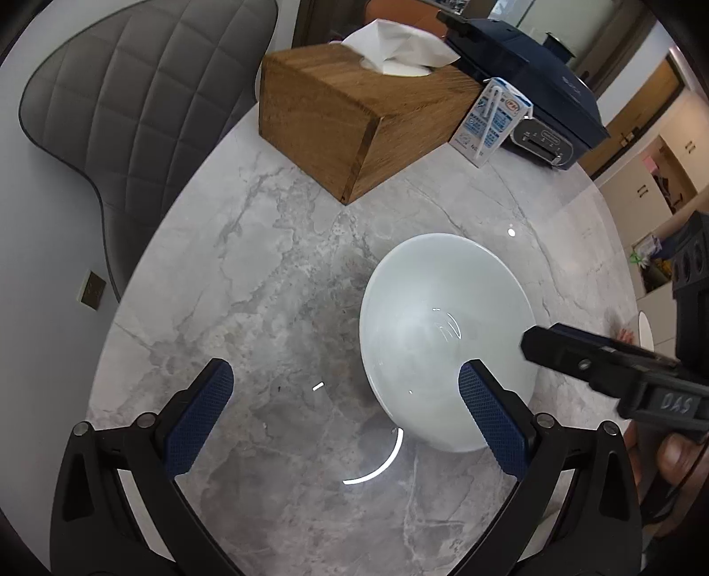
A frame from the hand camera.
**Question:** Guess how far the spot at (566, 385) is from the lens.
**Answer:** 23.1 cm.

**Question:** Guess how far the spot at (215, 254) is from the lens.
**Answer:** 19.4 cm.

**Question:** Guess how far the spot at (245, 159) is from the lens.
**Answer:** 23.5 cm.

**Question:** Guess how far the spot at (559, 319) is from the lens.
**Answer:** 26.3 cm.

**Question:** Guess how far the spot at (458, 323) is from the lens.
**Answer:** 20.4 cm.

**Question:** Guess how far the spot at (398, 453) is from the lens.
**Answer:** 17.0 cm.

